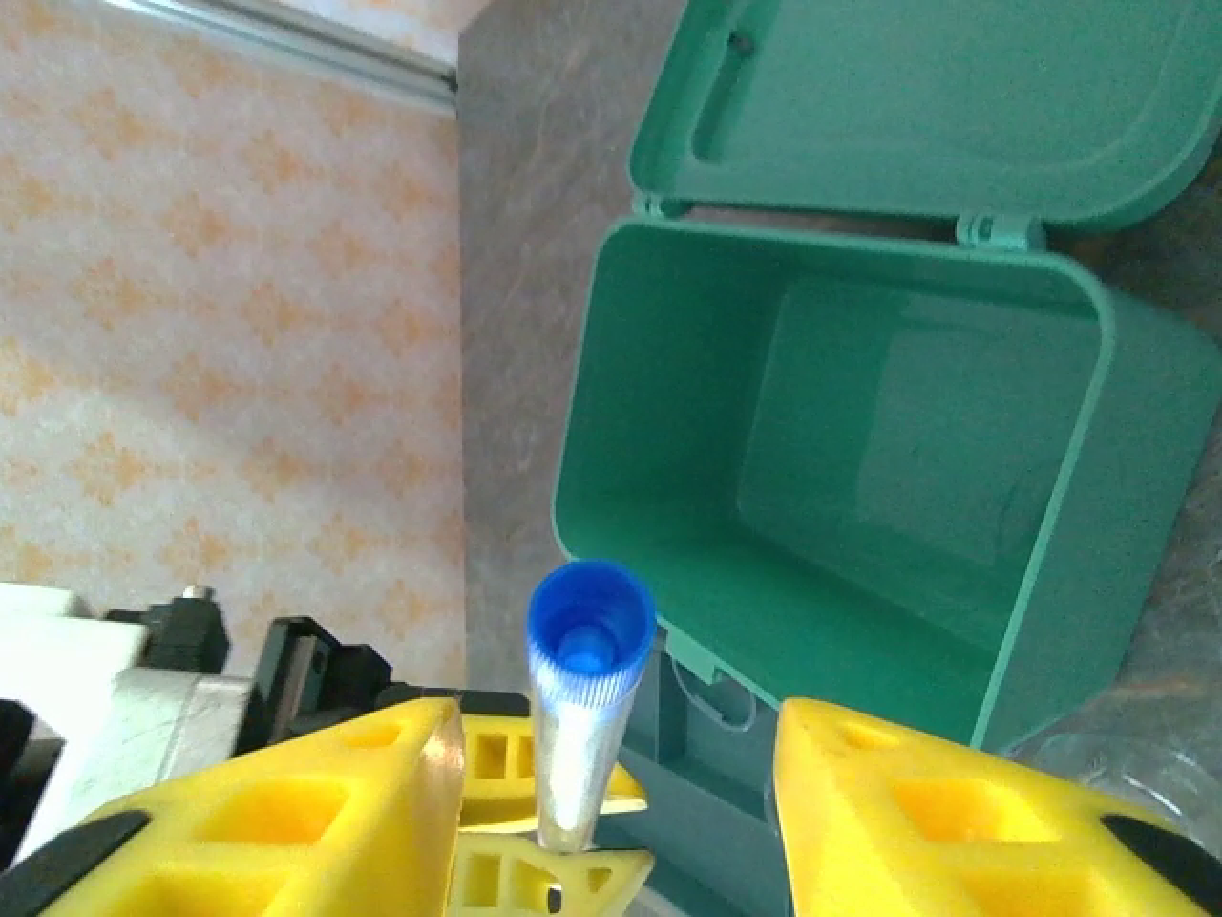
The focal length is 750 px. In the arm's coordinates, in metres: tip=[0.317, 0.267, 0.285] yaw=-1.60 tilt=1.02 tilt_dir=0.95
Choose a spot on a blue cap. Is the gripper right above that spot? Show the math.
Blue cap: pixel (590, 621)
Spot straight below the gripper: (621, 733)
Gap right in the image ≈ 0.000 m
Gap up in the image ≈ 0.014 m
Image right, in the arm's axes = (cos(yaw), sin(yaw)) = (cos(-1.60), sin(-1.60)) = (-0.029, -1.000)
Image up, in the arm's axes = (-sin(yaw), cos(yaw)) = (1.000, -0.029)
Move = gap right * image right + gap up * image up = 0.000 * (-0.029, -1.000) + 0.014 * (1.000, -0.029) = (0.014, 0.000) m
New position = tip + move = (0.317, 0.267) + (0.014, 0.000) = (0.331, 0.267) m
Distance to move = sqrt(0.014^2 + 0.000^2) = 0.014 m
Lined up (within 0.02 m)? 0.014 < 0.02, so yes
